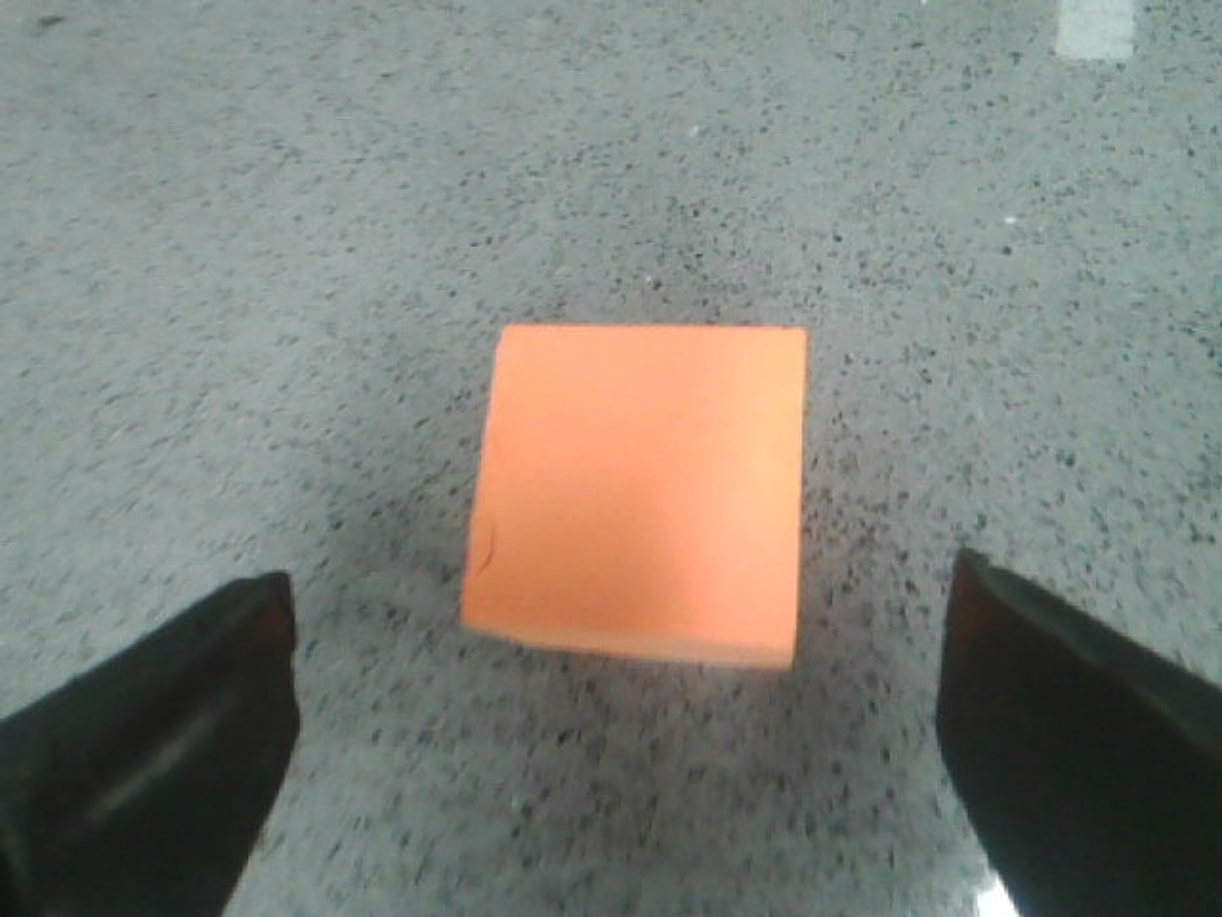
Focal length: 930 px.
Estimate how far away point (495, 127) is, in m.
0.28
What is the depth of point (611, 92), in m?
0.28
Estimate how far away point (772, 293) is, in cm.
24.7
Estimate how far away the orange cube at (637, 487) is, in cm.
17.6
